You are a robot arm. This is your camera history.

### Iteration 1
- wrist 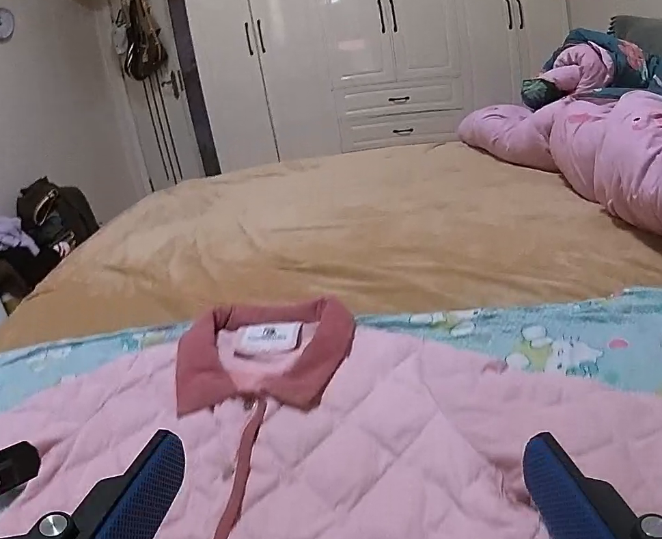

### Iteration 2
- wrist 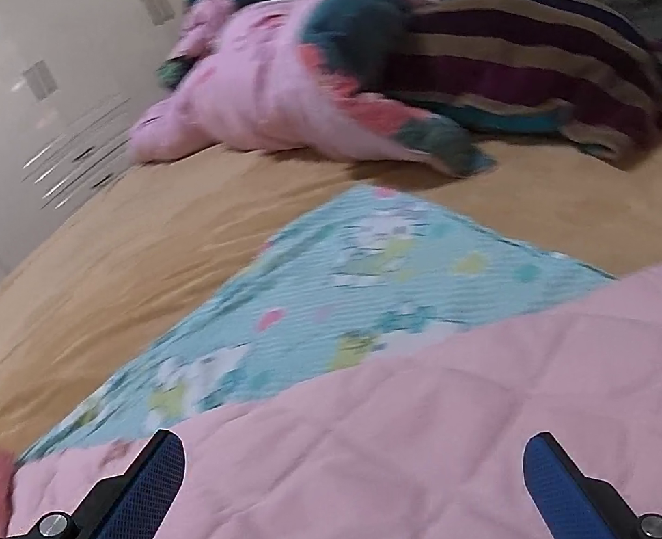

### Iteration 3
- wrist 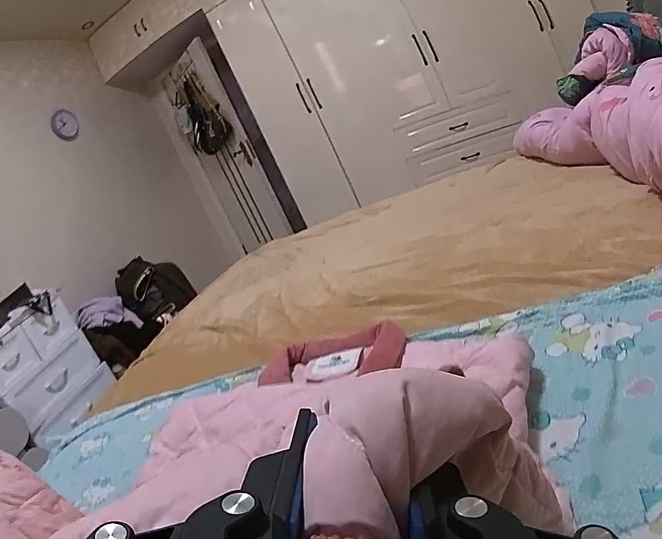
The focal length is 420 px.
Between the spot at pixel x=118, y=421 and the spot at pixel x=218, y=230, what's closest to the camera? the spot at pixel x=118, y=421
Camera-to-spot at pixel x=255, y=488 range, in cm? 8.1cm
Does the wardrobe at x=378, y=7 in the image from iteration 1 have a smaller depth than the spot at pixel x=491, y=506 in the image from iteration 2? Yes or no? no
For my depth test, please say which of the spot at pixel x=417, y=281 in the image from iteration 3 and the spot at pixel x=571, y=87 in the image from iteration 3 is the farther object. the spot at pixel x=571, y=87 in the image from iteration 3
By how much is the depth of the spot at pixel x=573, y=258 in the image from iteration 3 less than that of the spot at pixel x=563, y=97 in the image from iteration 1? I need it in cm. 49.7cm
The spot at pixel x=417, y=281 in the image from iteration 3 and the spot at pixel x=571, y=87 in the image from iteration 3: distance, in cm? 94.5cm
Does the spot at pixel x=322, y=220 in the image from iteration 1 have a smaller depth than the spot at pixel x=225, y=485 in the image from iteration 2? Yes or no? no
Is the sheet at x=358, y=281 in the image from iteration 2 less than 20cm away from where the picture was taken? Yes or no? no
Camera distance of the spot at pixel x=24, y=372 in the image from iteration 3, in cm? 135.6cm
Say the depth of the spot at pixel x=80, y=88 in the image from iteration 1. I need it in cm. 250.3cm
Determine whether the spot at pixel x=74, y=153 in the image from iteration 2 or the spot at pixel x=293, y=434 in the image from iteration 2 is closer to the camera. the spot at pixel x=293, y=434 in the image from iteration 2
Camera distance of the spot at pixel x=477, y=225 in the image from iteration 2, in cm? 36.5cm
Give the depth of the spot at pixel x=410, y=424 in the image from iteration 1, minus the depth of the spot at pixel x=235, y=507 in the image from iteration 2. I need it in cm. 17.3cm
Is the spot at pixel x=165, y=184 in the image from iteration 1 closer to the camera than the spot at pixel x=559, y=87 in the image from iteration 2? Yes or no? no
